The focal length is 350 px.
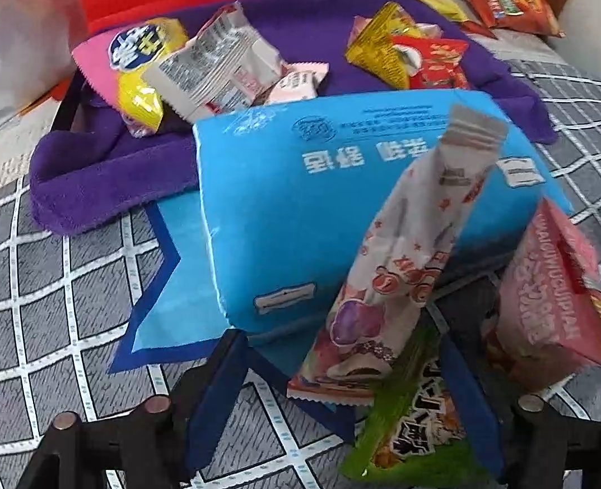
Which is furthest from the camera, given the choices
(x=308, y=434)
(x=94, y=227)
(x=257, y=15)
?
(x=257, y=15)

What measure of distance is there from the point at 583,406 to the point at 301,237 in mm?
164

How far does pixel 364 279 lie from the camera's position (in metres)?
0.086

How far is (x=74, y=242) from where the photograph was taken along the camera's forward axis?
165 millimetres

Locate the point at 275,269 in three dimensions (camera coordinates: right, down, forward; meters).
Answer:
(-0.008, 0.007, 0.102)

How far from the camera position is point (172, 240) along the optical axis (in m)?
0.167

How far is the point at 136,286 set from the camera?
0.154 meters

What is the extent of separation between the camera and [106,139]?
0.197m

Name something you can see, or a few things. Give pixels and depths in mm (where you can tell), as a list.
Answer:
- bed (4, 305)
- blue pack (352, 199): 112 mm

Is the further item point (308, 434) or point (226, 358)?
point (308, 434)

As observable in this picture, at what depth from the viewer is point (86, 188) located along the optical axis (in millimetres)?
146

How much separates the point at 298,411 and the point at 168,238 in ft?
0.342

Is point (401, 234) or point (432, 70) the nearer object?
point (401, 234)

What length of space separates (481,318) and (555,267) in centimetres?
6.6

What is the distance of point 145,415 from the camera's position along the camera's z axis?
2.77 inches

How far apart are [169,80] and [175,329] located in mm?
124

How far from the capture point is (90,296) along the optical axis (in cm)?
15.0

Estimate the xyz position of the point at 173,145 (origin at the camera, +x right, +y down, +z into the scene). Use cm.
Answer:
(-6.2, -4.7, 15.3)
